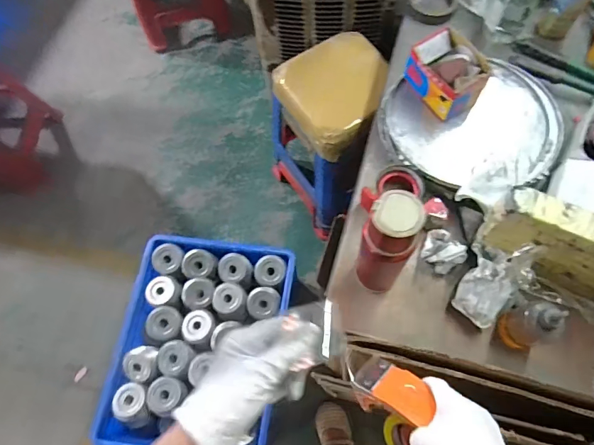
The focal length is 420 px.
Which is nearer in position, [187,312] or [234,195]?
[187,312]

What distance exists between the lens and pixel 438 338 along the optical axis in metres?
0.67

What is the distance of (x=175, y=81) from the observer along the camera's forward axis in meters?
1.92

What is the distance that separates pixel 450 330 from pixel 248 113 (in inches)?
54.86

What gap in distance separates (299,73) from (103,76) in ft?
4.77

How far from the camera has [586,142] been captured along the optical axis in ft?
2.32

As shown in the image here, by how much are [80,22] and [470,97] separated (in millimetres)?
2039

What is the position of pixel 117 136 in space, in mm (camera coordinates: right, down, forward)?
(-746, -360, 1778)

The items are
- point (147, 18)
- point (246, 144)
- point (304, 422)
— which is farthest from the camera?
point (147, 18)

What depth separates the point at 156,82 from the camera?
1.89 metres

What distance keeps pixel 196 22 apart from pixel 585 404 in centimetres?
214.4

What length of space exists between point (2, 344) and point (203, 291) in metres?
0.77

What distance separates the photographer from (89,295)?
4.854 ft

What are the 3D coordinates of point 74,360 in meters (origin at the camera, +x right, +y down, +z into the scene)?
(-0.743, 0.462, 1.433)

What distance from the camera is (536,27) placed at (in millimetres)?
910

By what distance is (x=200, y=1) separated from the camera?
6.630ft

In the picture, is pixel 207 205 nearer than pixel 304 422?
No

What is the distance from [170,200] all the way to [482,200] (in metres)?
1.24

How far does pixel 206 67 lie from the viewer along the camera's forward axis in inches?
76.72

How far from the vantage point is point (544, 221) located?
54.0 cm

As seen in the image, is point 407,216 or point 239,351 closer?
point 239,351

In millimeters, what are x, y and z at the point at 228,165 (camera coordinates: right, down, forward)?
(-278, -232, 1711)

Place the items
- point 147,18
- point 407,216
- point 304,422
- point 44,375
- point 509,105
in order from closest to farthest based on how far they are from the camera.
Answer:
1. point 407,216
2. point 509,105
3. point 304,422
4. point 44,375
5. point 147,18
